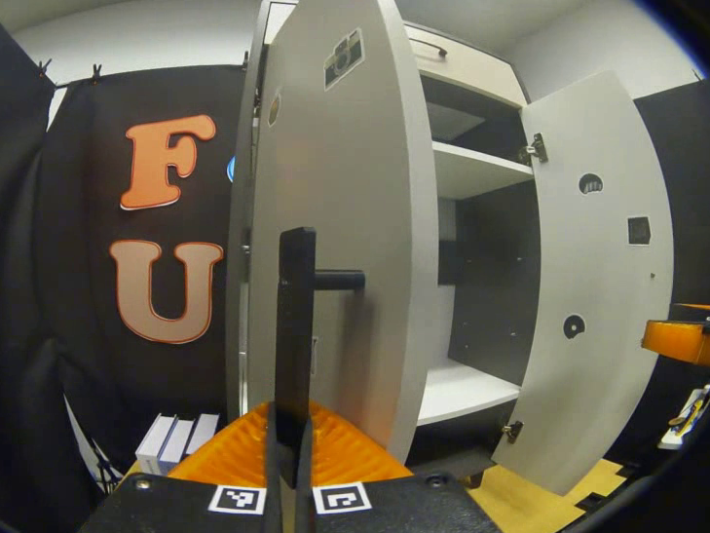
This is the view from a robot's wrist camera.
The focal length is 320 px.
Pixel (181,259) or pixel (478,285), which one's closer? pixel (478,285)
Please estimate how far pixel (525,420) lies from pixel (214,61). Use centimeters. 35.6 centimetres
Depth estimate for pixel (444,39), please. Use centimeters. 10.2 centimetres
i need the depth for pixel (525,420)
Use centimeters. 10.5 centimetres
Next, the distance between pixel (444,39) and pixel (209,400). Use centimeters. 29.7 centimetres
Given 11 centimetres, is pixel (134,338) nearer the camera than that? no
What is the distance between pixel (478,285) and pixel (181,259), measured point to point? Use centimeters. 18.8 centimetres
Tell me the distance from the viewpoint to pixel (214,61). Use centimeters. 20.1 centimetres
